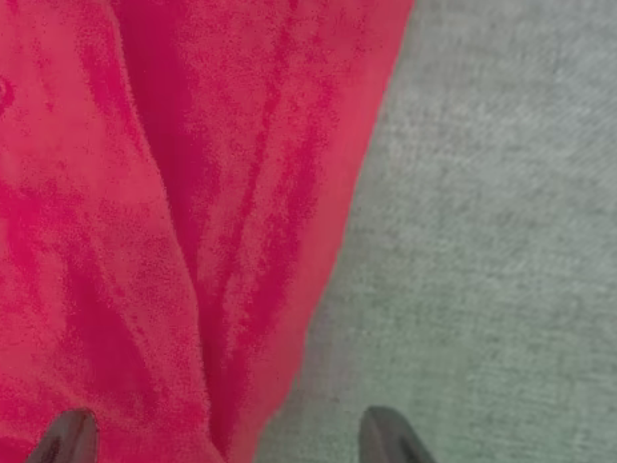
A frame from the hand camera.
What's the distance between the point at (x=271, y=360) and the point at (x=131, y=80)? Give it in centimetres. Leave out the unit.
5.0
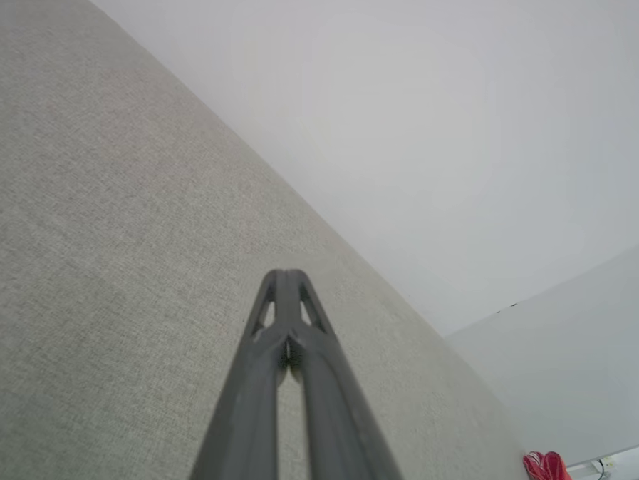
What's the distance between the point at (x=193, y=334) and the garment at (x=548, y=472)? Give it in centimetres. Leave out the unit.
62.6
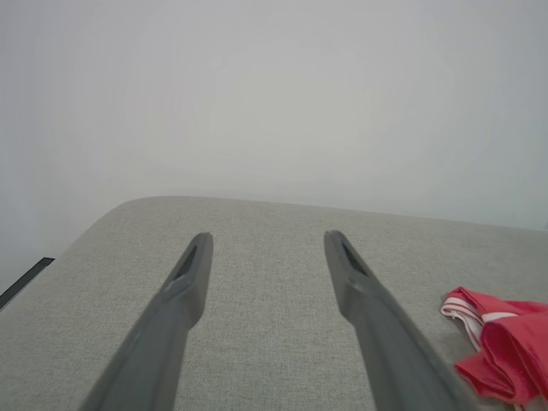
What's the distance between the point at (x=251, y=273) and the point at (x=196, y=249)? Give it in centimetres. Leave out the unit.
24.3
